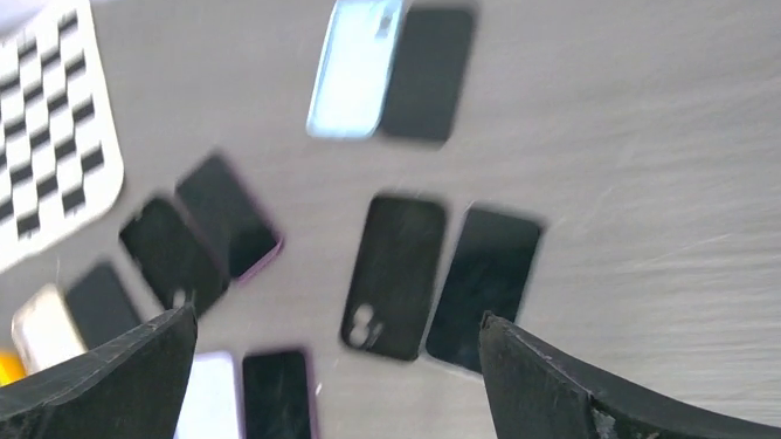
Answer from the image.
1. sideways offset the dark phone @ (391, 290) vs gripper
4.5 centimetres to the right.
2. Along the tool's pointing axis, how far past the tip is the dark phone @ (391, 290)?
19.7 centimetres.
